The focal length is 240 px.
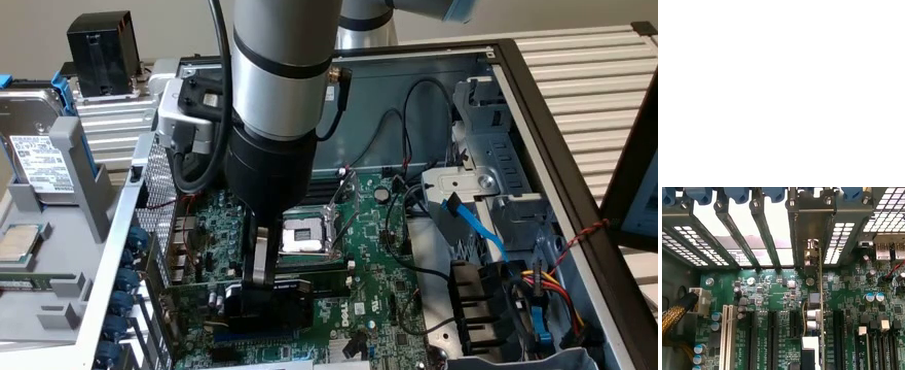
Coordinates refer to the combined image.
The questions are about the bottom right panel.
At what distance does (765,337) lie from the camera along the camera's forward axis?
22.3 cm

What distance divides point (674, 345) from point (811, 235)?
0.470 ft

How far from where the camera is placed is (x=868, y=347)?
21.0cm

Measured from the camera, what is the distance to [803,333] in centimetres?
20.7

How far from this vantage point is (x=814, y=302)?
15.7cm

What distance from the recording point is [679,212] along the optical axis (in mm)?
137

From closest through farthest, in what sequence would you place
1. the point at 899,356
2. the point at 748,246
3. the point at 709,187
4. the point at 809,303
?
the point at 709,187
the point at 809,303
the point at 748,246
the point at 899,356

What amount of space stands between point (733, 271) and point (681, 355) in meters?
0.090

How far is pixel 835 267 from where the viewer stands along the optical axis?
0.234 m

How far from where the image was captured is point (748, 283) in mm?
237

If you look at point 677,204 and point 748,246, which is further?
point 748,246

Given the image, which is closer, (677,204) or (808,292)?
(677,204)

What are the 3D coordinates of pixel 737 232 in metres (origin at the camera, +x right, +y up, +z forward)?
(-0.031, 0.031, 0.162)

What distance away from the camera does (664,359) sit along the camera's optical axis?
7.49 inches

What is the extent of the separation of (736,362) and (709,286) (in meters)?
0.079

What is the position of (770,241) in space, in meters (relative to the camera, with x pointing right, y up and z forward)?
(-0.010, 0.027, 0.177)

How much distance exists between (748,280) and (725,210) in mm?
109
